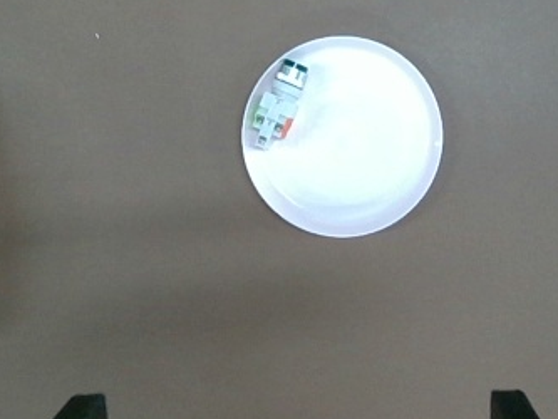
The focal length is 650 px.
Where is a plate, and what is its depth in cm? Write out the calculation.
Pixel: (356, 165)
Endpoints: (242, 137), (443, 137)
Size in pixels = 443 - 242 = 201 px
Actual size ≈ 18.5 cm
Distance = focal length · actual size / size in pixels = 650 · 18.5 / 201 = 59.8 cm
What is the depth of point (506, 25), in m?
0.601
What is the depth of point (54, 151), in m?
0.622
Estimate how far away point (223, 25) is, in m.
0.608
